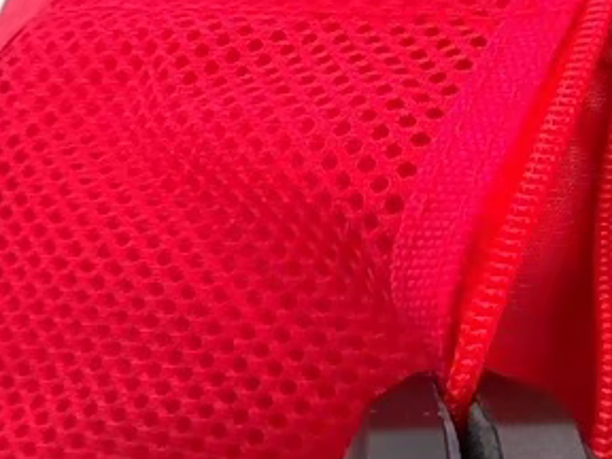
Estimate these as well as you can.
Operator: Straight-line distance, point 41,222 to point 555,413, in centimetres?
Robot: Approx. 9.4 centimetres.
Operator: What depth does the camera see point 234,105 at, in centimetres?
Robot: Approx. 13.4 centimetres.
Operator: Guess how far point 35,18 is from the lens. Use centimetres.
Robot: Approx. 16.7 centimetres.
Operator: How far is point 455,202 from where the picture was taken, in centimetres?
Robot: Approx. 10.4 centimetres.
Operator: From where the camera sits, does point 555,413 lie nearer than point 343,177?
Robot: Yes.
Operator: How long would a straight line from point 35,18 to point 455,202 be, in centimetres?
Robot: Approx. 10.1 centimetres.
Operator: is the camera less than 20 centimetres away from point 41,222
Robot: Yes.
